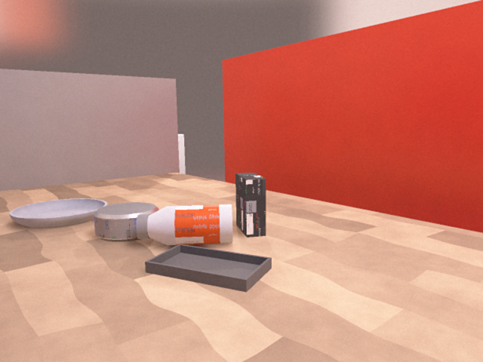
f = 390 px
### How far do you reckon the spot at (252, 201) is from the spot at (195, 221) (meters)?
0.08 m

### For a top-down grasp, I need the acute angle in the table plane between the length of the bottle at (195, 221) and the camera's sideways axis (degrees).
4 deg

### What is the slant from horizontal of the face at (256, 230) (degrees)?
90 deg

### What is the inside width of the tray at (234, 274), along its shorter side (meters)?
0.06 m

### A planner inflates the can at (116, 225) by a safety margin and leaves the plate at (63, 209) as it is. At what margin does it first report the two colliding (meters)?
0.04 m

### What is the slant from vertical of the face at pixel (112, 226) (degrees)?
0 deg

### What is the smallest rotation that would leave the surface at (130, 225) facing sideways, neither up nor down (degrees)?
0 deg

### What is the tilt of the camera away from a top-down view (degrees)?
81 deg

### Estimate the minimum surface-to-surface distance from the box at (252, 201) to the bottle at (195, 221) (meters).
0.02 m

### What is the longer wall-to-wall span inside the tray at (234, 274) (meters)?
0.11 m

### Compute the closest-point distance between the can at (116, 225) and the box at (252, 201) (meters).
0.11 m

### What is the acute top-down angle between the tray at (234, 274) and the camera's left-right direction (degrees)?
26 deg

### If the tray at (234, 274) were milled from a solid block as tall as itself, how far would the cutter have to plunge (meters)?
0.01 m

